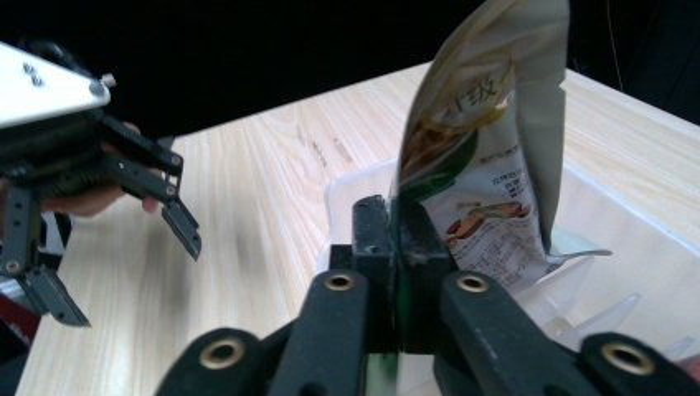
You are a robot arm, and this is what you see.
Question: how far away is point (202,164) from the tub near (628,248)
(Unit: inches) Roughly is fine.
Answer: ~16 in

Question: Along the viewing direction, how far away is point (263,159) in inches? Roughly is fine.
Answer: ~16 in

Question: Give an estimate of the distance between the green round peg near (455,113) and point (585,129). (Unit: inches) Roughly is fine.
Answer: no green round peg in this image

